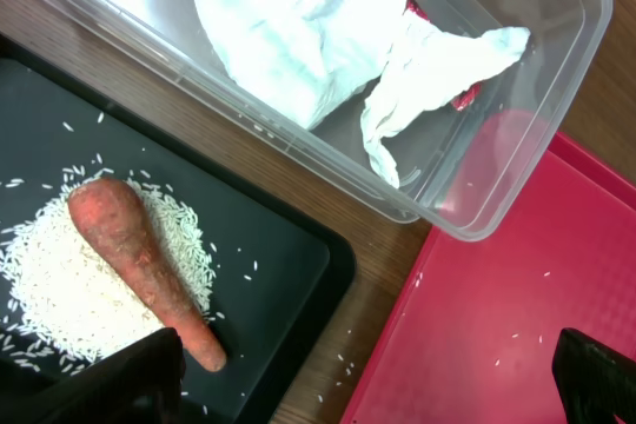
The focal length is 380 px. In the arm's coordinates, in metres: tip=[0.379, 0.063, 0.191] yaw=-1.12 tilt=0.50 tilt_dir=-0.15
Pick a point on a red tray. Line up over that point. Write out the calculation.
Red tray: at (581, 265)
Spot straight below the gripper: (290, 245)
Offset right in the image: about 0.279 m
Offset up in the image: about -0.029 m
Image right, in the arm's axes = (cos(yaw), sin(yaw)) = (cos(-1.12), sin(-1.12)) = (0.436, -0.900)
Image up, in the arm's axes = (-sin(yaw), cos(yaw)) = (0.900, 0.436)
Move = offset right * image right + offset up * image up = 0.279 * (0.436, -0.900) + (-0.029) * (0.900, 0.436) = (0.096, -0.264) m
Goal = tip + move = (0.379, 0.063) + (0.096, -0.264) = (0.475, -0.201) m
Length of the move = sqrt(0.096^2 + (-0.264)^2) = 0.281 m
Lined up already (within 0.02 m)? 0.281 >= 0.02, so no
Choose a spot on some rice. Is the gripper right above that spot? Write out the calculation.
Rice: at (86, 316)
Spot straight below the gripper: (290, 245)
Offset right in the image: about -0.132 m
Offset up in the image: about -0.043 m
Image right, in the arm's axes = (cos(yaw), sin(yaw)) = (cos(-1.12), sin(-1.12)) = (0.436, -0.900)
Image up, in the arm's axes = (-sin(yaw), cos(yaw)) = (0.900, 0.436)
Move = offset right * image right + offset up * image up = -0.132 * (0.436, -0.900) + (-0.043) * (0.900, 0.436) = (-0.096, 0.100) m
Goal = tip + move = (0.379, 0.063) + (-0.096, 0.100) = (0.283, 0.163) m
Length of the move = sqrt((-0.096)^2 + 0.100^2) = 0.139 m
Lined up (within 0.02 m)? 0.139 >= 0.02, so no
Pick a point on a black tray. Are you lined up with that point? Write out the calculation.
Black tray: at (278, 306)
Spot straight below the gripper: (290, 245)
Offset right in the image: about -0.008 m
Offset up in the image: about -0.047 m
Image right, in the arm's axes = (cos(yaw), sin(yaw)) = (cos(-1.12), sin(-1.12)) = (0.436, -0.900)
Image up, in the arm's axes = (-sin(yaw), cos(yaw)) = (0.900, 0.436)
Move = offset right * image right + offset up * image up = -0.008 * (0.436, -0.900) + (-0.047) * (0.900, 0.436) = (-0.046, -0.013) m
Goal = tip + move = (0.379, 0.063) + (-0.046, -0.013) = (0.333, 0.050) m
Length of the move = sqrt((-0.046)^2 + (-0.013)^2) = 0.048 m
Lined up (within 0.02 m)? 0.048 >= 0.02, so no
